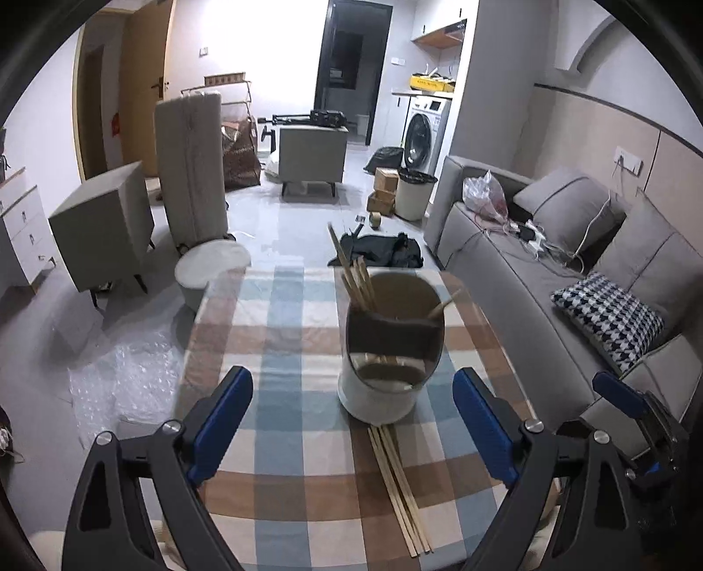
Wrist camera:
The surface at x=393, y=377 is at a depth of 29 cm.
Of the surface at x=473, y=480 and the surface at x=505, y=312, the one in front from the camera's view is the surface at x=473, y=480.
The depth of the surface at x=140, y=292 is 90 cm.
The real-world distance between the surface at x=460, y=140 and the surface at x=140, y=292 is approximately 192 cm.
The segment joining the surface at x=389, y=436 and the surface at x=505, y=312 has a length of 63 cm.
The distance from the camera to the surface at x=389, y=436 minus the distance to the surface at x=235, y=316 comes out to -12 cm.
